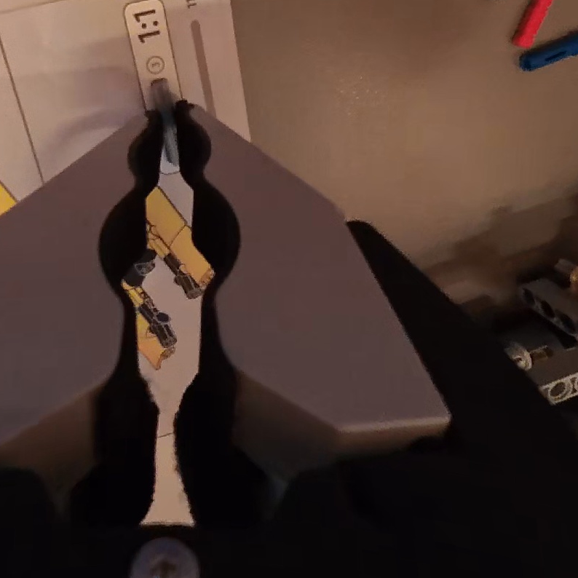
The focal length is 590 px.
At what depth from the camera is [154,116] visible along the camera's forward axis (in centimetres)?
12.1

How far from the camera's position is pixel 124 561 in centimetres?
5.5

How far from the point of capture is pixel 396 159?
179mm

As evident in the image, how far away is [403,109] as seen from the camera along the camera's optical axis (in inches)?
6.76

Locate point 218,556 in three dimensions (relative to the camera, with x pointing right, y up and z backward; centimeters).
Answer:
(-0.7, -2.2, -5.7)

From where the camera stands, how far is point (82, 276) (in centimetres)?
8.2

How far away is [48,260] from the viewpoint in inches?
3.30

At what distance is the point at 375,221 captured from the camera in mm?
187

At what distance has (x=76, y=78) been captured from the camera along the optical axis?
134 mm

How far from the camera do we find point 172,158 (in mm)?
152
